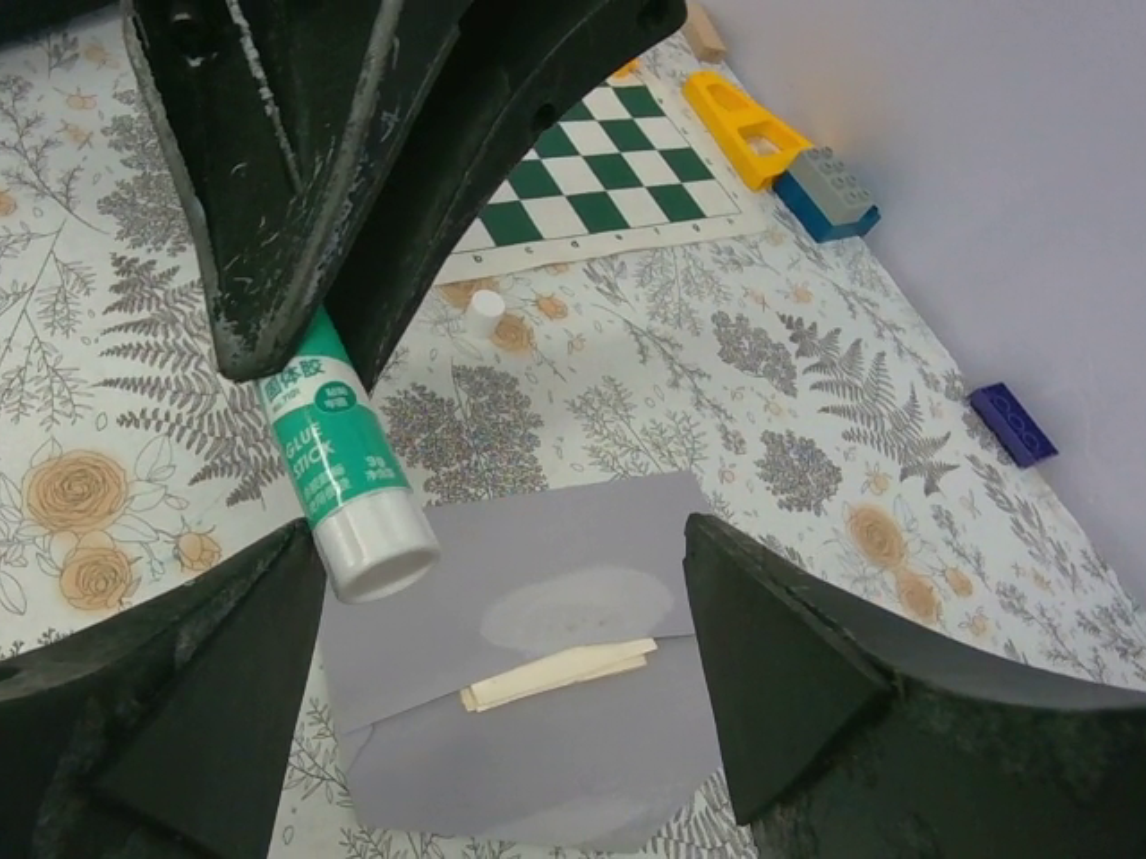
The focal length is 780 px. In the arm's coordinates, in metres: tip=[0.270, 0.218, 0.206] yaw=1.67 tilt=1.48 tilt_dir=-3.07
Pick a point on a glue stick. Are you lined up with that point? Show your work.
Glue stick: pixel (375, 541)
Going straight down, the gripper lands at: (355, 754)
Error right in the image ≈ -0.025 m, ignoring height (the point only appears right of the landing spot because of the viewpoint)
Error up in the image ≈ -0.013 m, ignoring height (the point only appears above the landing spot because of the viewpoint)
Image right, in the arm's axes = (cos(yaw), sin(yaw)) = (cos(1.67), sin(1.67)) = (-0.099, 0.995)
Image up, in the arm's axes = (-sin(yaw), cos(yaw)) = (-0.995, -0.099)
Move = error right × image right + error up × image up = -0.025 × (-0.099, 0.995) + (-0.013) × (-0.995, -0.099) = (0.015, -0.024) m
Goal = tip + move = (0.270, 0.218) + (0.015, -0.024) = (0.285, 0.194) m
Distance to move = √(0.015² + (-0.024)²) = 0.028 m
Lined up (within 0.02 m)? 0.028 ≥ 0.02, so no
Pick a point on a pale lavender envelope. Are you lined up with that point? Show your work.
Pale lavender envelope: pixel (570, 768)
Going straight down, the gripper lands at: (355, 754)
Error right in the image ≈ 0.093 m
Error up in the image ≈ 0.001 m
Image right, in the arm's axes = (cos(yaw), sin(yaw)) = (cos(1.67), sin(1.67)) = (-0.099, 0.995)
Image up, in the arm's axes = (-sin(yaw), cos(yaw)) = (-0.995, -0.099)
Move = error right × image right + error up × image up = 0.093 × (-0.099, 0.995) + 0.001 × (-0.995, -0.099) = (-0.010, 0.092) m
Goal = tip + move = (0.270, 0.218) + (-0.010, 0.092) = (0.260, 0.310) m
Distance to move = √((-0.010)² + 0.092²) = 0.093 m
Lined up (within 0.02 m)? 0.093 ≥ 0.02, so no
